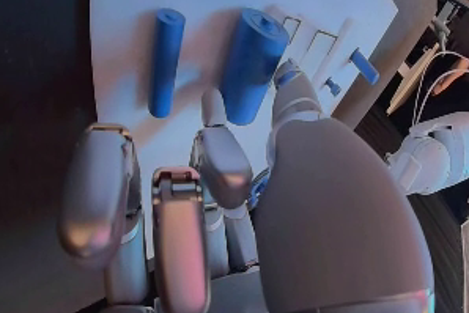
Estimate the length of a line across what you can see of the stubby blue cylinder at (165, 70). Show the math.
True span ~ 5.0 cm
Opposite edges: (161, 117), (171, 9)
Apparent span = sqrt((171 - 161)**2 + (117 - 9)**2) = 108 px
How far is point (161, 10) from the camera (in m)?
0.09
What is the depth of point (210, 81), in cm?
14.7
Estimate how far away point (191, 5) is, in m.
0.10
